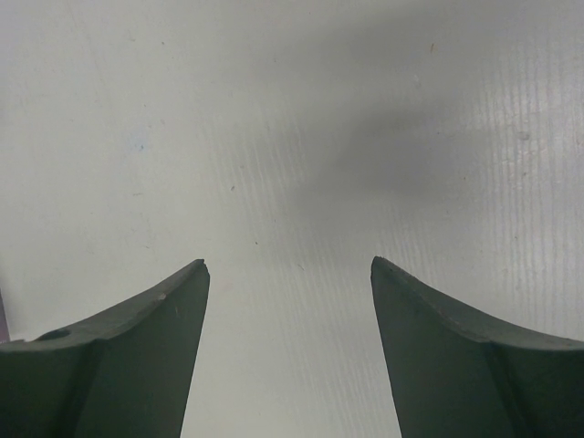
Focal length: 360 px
Camera distance of the spot at pixel (346, 182)?
Approx. 20.4 centimetres

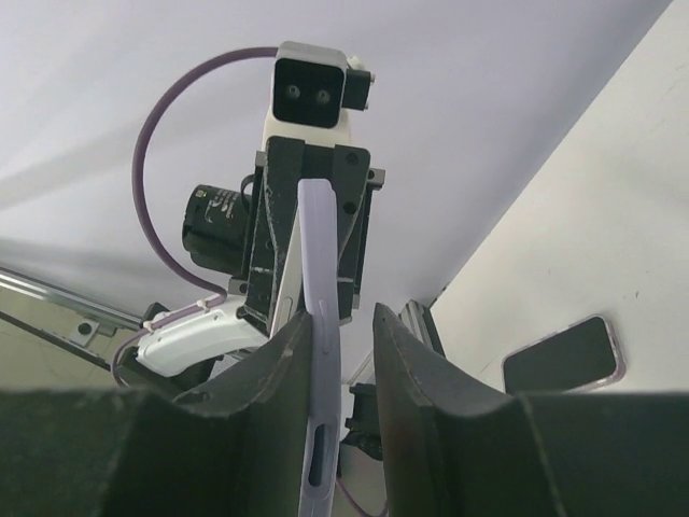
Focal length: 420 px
Camera distance of the spot at pixel (255, 144)?
Approx. 69.9 centimetres

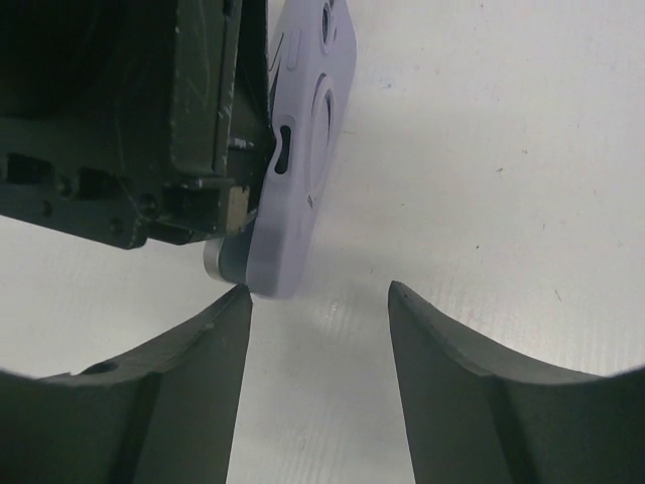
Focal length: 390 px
Camera distance of the spot at pixel (142, 194)?
Approx. 7.4 centimetres

